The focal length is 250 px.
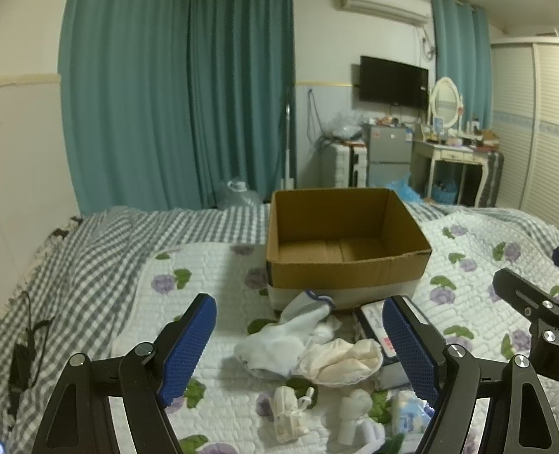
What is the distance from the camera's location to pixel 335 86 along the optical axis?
1.964 meters

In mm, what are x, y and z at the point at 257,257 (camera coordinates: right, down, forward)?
(-40, 55, 454)

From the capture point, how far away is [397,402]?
0.191 m

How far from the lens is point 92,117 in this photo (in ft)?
2.431

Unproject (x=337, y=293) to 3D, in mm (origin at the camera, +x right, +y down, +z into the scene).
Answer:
(72, 84, 308)

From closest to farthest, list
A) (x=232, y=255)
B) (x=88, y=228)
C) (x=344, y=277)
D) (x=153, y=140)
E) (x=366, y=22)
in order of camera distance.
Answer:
(x=344, y=277) < (x=232, y=255) < (x=88, y=228) < (x=153, y=140) < (x=366, y=22)

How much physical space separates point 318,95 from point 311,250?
1.972 metres

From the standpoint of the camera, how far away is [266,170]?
7.653ft

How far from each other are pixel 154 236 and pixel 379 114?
2.208m

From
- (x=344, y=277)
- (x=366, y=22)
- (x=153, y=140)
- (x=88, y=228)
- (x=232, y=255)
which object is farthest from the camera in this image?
(x=366, y=22)

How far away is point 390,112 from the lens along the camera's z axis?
2.042m

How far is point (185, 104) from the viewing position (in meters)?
1.853

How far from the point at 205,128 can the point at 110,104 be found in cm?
127.5

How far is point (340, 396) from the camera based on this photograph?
22.1 centimetres

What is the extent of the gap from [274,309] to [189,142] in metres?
2.032

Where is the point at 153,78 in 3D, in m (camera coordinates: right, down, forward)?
(-0.788, -0.907, 1.229)

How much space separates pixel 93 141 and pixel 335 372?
1096 millimetres

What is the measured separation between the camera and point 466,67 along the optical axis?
173.4 cm

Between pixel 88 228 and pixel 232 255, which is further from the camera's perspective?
pixel 88 228

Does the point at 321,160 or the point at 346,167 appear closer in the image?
the point at 346,167

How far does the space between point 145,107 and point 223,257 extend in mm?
1235

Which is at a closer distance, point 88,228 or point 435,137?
point 88,228

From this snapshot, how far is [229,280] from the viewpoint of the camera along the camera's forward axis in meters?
0.405
